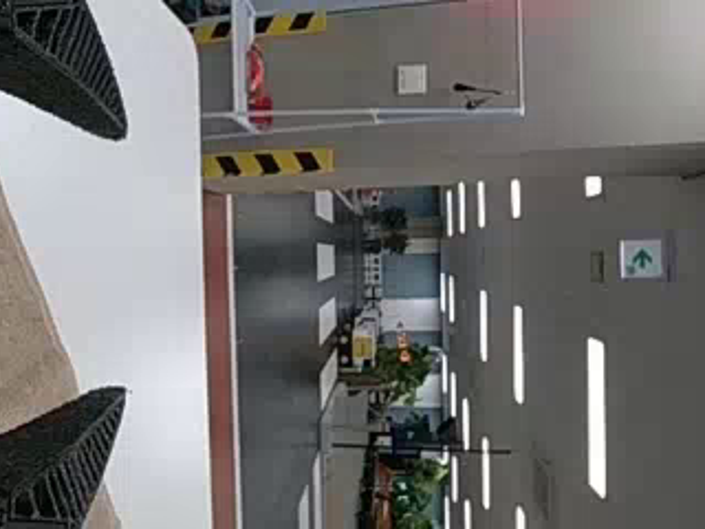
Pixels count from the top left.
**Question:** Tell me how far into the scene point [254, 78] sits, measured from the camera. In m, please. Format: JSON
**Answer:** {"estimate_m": 2.010}

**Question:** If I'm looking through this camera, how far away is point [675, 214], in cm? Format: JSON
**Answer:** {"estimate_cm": 296.7}

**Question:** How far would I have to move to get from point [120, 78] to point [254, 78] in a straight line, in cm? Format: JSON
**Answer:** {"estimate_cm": 168.9}

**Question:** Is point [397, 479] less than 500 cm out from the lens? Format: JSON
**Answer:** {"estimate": false}

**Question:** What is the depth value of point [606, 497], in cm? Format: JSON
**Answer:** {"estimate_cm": 396.7}

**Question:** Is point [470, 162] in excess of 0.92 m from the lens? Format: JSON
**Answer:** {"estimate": true}

